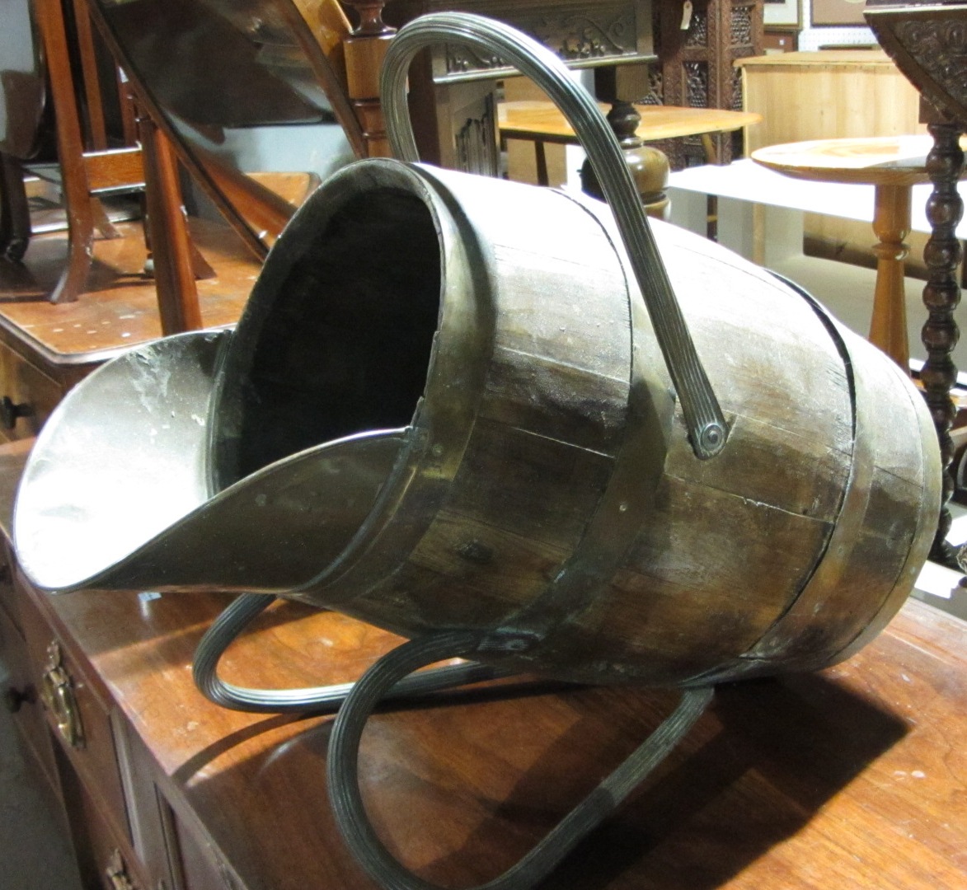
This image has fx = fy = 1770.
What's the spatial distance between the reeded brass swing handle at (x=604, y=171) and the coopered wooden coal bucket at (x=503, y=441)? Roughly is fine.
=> approximately 15 centimetres
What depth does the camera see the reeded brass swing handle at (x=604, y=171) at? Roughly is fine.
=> approximately 93 centimetres
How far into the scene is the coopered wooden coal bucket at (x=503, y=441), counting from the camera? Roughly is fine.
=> approximately 94 centimetres
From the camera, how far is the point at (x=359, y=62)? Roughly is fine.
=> approximately 131 centimetres
